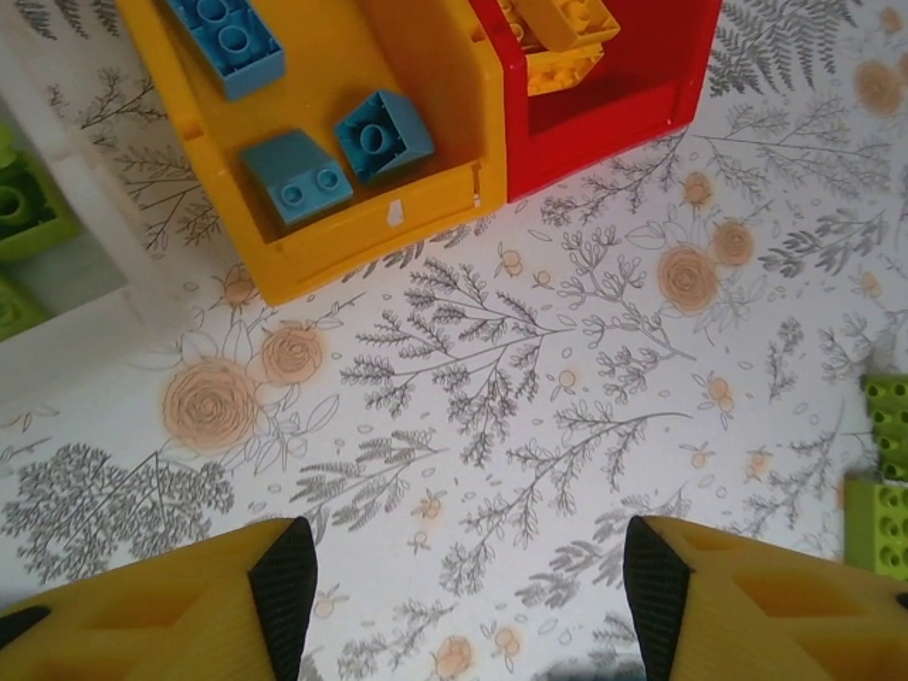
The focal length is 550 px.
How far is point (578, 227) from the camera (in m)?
0.303
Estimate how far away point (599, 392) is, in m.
0.294
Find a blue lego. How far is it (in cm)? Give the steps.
Location: (383, 135)
Edges: (346, 151), (419, 115)
Size in the image = √((419 − 346)² + (151 − 115)²) = 81 px
True size ≈ 3.9 cm
Depth = focal length × true size / size in the image = 550 × 3.9 / 81 = 26.5 cm
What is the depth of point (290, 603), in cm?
8.3
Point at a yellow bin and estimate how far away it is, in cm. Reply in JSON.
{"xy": [427, 50], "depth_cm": 24.2}
